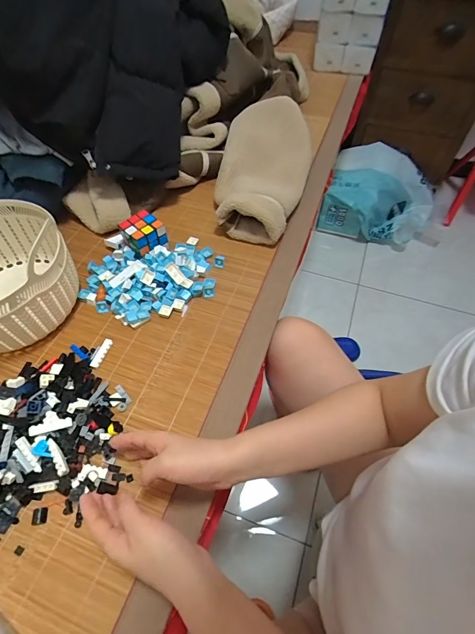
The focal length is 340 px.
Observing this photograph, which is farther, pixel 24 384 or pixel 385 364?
pixel 385 364

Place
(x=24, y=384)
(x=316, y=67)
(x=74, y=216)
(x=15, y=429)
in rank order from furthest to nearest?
(x=316, y=67)
(x=74, y=216)
(x=24, y=384)
(x=15, y=429)

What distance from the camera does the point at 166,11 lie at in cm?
61.6

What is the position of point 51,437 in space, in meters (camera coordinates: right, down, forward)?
(-0.234, 0.151, 0.425)

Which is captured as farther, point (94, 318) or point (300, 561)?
point (300, 561)

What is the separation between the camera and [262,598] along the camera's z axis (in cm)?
70.6

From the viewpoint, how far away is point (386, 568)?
0.264m

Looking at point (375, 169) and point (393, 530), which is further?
point (375, 169)

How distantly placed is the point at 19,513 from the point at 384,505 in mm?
401

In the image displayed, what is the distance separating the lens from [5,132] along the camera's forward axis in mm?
573

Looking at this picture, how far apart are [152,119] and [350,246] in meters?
0.909

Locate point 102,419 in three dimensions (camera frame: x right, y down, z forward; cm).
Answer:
(-18.1, 13.8, 45.4)

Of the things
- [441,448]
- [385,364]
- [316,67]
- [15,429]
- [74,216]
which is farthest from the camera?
[316,67]

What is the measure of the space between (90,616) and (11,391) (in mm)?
286

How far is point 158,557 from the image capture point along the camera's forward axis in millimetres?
303

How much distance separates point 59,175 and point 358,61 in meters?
1.002

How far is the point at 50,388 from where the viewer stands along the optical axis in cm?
46.7

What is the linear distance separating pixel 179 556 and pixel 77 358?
1.041ft

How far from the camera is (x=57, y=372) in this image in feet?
1.617

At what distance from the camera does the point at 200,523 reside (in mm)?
399

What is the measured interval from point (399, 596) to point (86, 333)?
1.620 ft

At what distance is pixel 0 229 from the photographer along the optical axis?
1.878ft

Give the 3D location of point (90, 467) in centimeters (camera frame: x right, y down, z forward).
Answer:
(-18.1, 18.6, 41.9)
